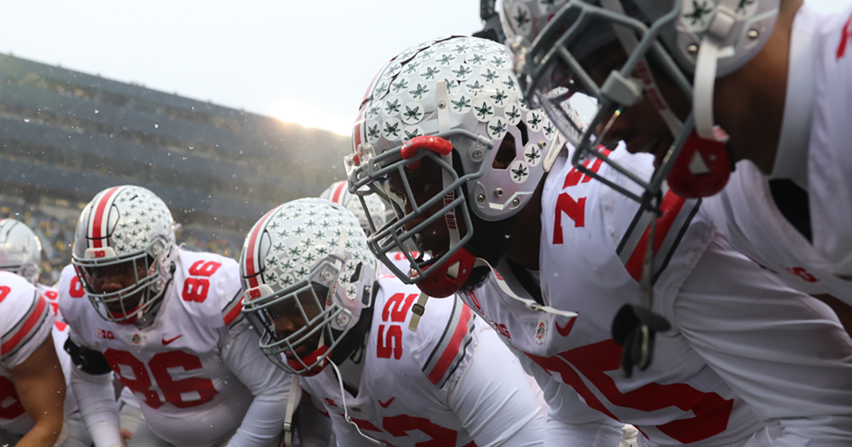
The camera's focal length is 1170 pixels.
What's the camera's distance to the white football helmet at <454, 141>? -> approx. 1.43 m
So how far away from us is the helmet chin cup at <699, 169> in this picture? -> approx. 1.07 m
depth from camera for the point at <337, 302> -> approx. 1.90 m
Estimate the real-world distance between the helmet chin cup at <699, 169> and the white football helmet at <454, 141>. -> approx. 0.43 m
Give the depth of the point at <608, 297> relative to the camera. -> approx. 1.30 m
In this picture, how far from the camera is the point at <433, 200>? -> approx. 1.39 m
